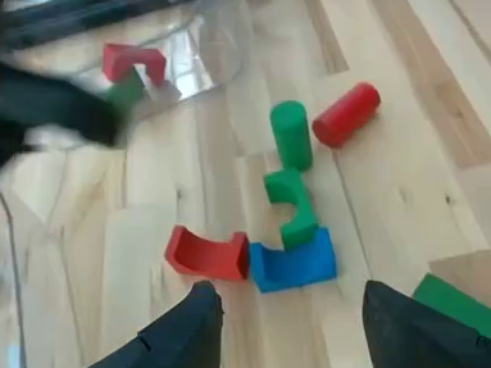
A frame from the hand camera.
(1) After exchanging the two side halves of this picture, would the right half contain the red cylinder near (350, 112)?
Solution: No.
(2) Were the red cylinder near (350, 112) moved across to the gripper's other side, would it appear right of the gripper in the image?
Solution: No.
